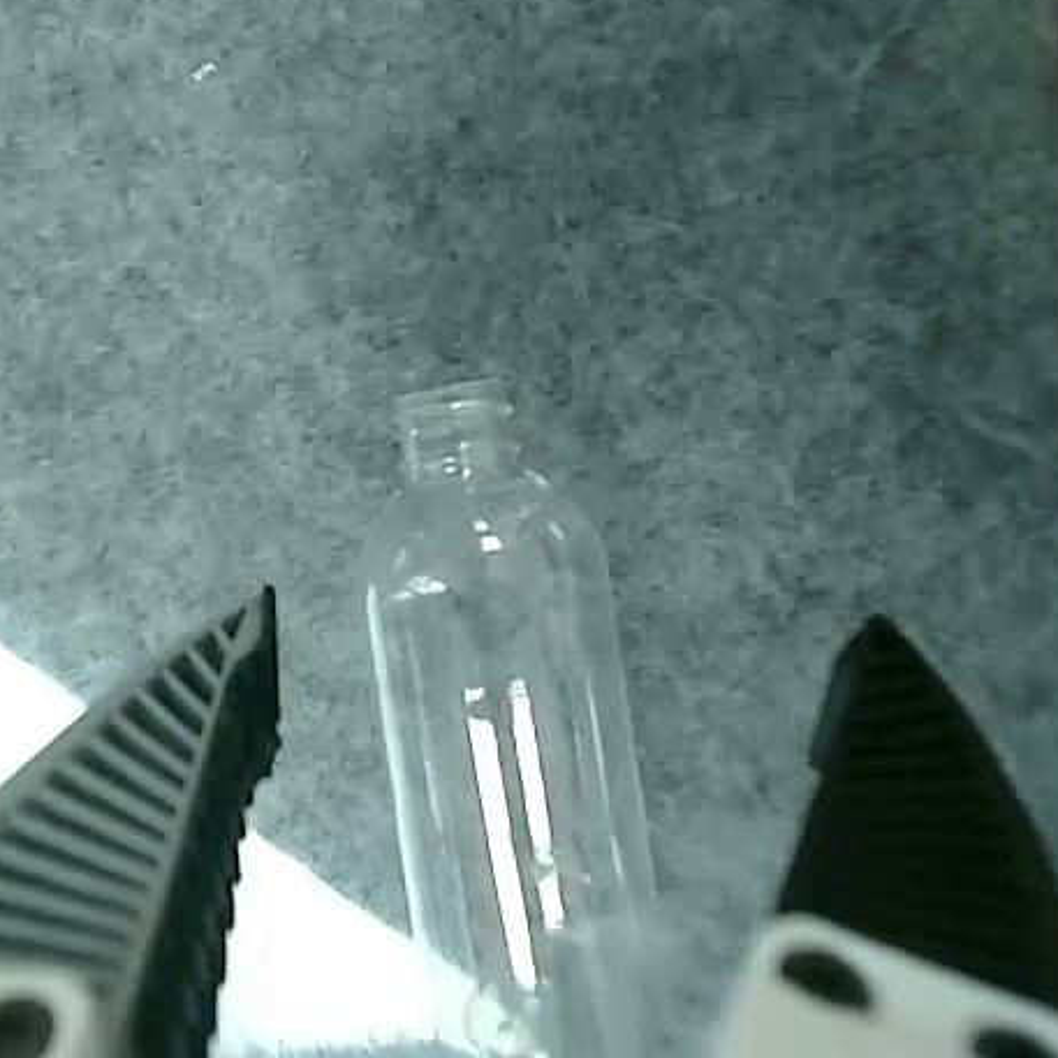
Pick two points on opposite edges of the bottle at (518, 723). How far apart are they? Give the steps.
True size ~ 4.9 cm
Edge pixels: (387, 743), (628, 708)
Size in the image = sqrt((628 - 387)**2 + (743 - 708)**2) = 244 px
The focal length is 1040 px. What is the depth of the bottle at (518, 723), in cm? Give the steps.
Depth = focal length * true size / size in the image = 1040 * 4.9 / 244 = 20.9 cm
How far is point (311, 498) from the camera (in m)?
0.211
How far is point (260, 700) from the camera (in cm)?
11.7
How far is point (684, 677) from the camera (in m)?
0.199
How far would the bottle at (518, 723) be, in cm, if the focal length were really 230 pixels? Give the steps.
Depth = focal length * true size / size in the image = 230 * 4.9 / 244 = 4.6 cm
